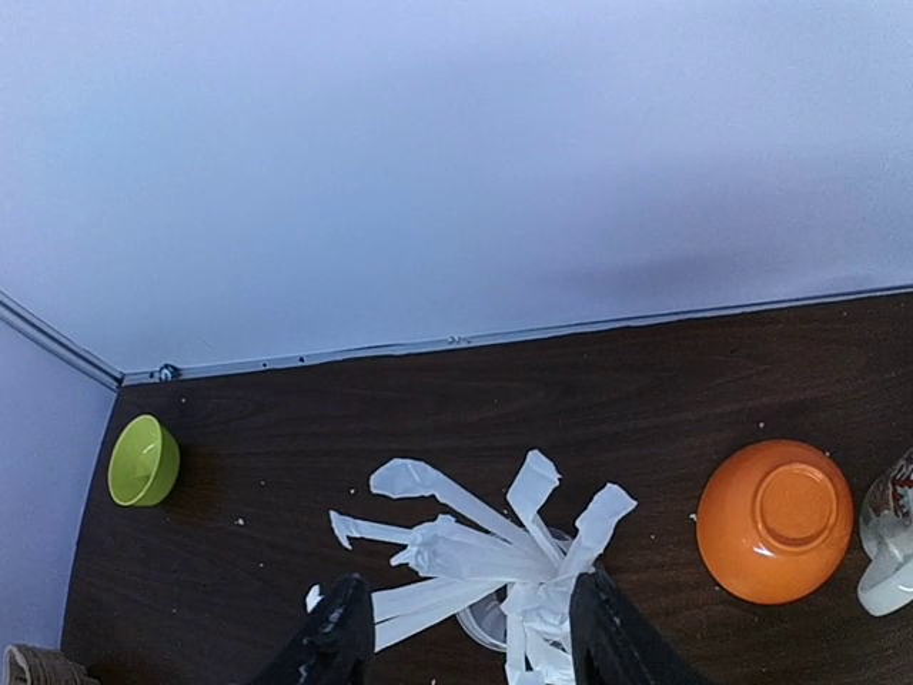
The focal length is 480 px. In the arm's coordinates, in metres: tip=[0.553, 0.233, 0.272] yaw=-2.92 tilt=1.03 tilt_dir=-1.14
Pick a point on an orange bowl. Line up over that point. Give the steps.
Orange bowl: pixel (775, 510)
Where the gripper would land: (539, 606)
Offset right in the image ~ 0.122 m
Offset up in the image ~ 0.038 m
Image right, in the arm's axes = (cos(yaw), sin(yaw)) = (cos(-2.92), sin(-2.92)) = (-0.976, -0.220)
Image up, in the arm's axes = (-sin(yaw), cos(yaw)) = (0.220, -0.976)
Move = offset right * image right + offset up * image up = 0.122 * (-0.976, -0.220) + 0.038 * (0.220, -0.976) = (-0.111, -0.064) m
Target = tip + move = (0.553, 0.233) + (-0.111, -0.064) = (0.442, 0.169) m
Distance to move = sqrt((-0.111)**2 + (-0.064)**2) = 0.128 m
Lined up before the move (within 0.02 m)? 0.128 >= 0.02, so no
